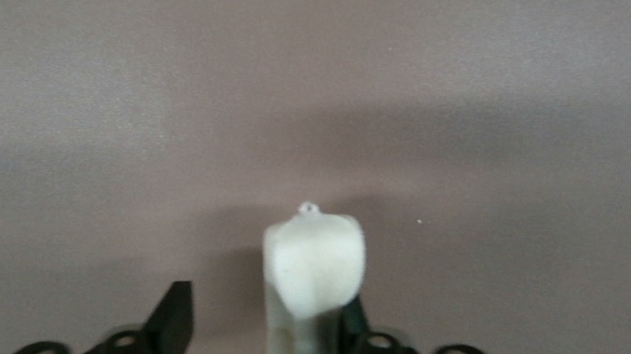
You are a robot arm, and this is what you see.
### need to line the fingers up with the bun @ (309, 312), which way, left or right? Tell me briefly.
Should be right.

